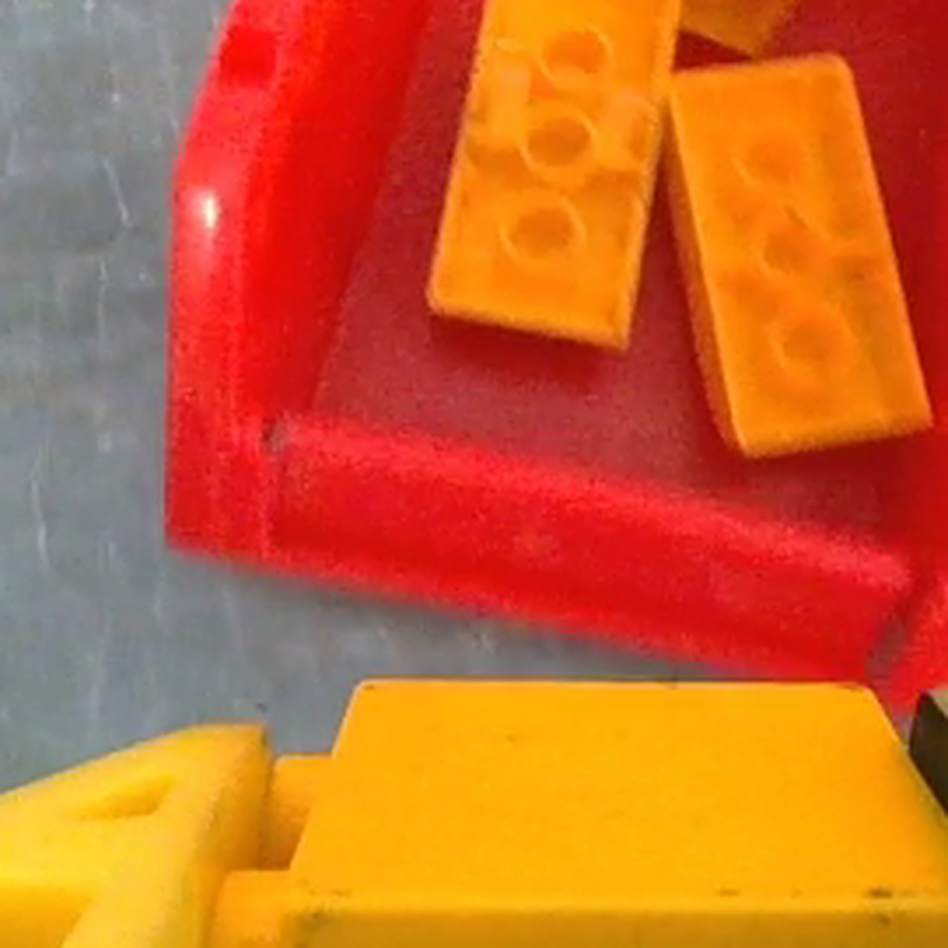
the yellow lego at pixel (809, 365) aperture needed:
0.034 m
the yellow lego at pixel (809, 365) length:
0.064 m
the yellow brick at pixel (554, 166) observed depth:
0.224 m
